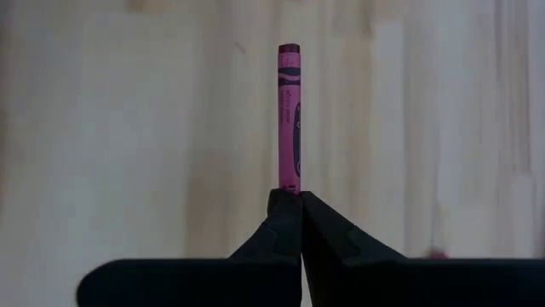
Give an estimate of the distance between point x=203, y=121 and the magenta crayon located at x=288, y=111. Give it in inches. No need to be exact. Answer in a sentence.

In the real scene, point x=203, y=121 and the magenta crayon located at x=288, y=111 are separated by 4 in, point to point.

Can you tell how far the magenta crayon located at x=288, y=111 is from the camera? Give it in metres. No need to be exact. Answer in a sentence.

The magenta crayon located at x=288, y=111 sits 0.10 m from the camera.

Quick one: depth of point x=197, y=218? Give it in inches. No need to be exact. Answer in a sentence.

The camera sees point x=197, y=218 at a depth of 7 in.

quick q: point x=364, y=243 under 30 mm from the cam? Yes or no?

No.

